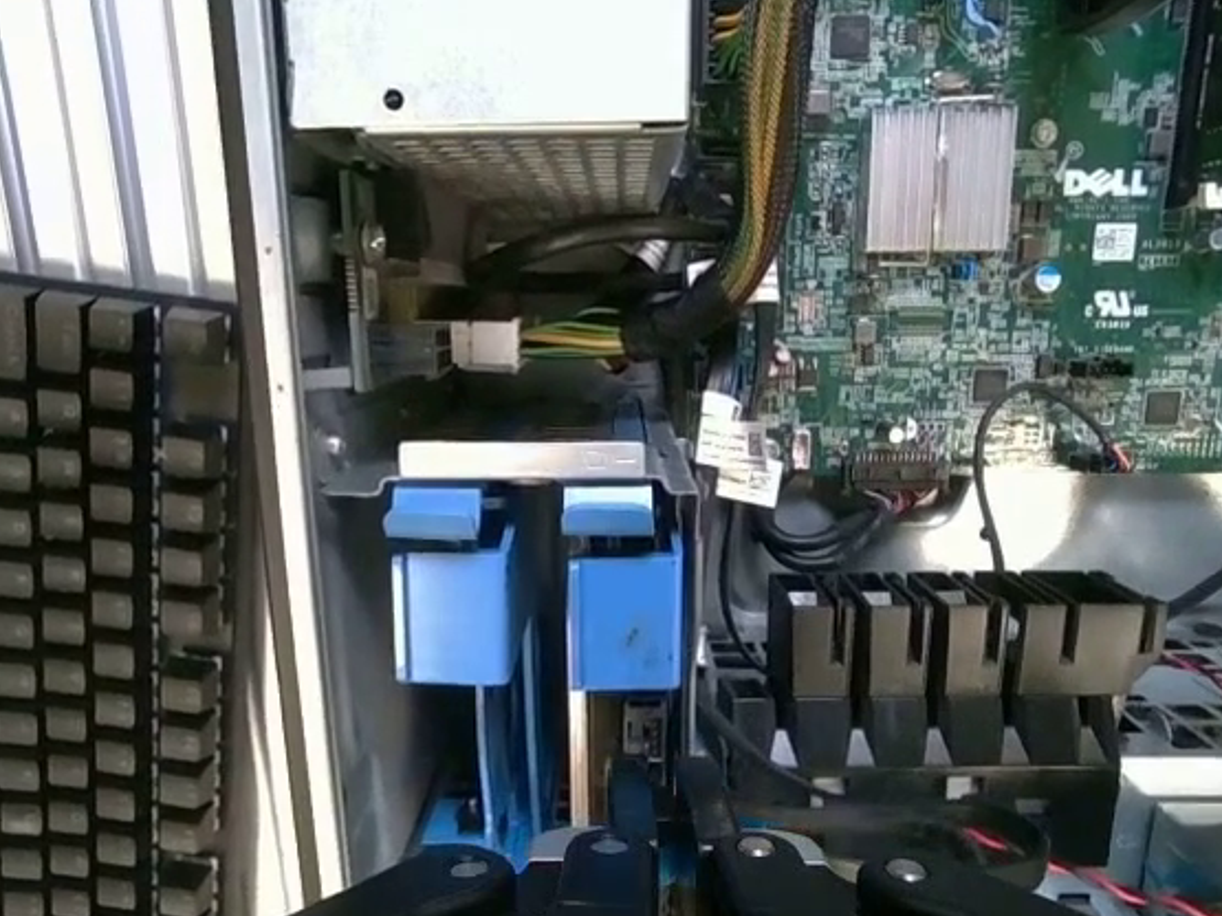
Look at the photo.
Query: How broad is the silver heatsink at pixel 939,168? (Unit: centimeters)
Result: 4 centimeters.
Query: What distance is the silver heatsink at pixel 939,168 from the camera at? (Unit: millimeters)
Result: 265 millimeters.
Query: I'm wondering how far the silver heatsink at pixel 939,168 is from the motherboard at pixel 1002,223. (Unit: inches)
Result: 1 inch.
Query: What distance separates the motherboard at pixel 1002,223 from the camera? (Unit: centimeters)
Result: 26 centimeters.
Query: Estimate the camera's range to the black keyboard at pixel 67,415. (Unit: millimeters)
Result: 286 millimeters.
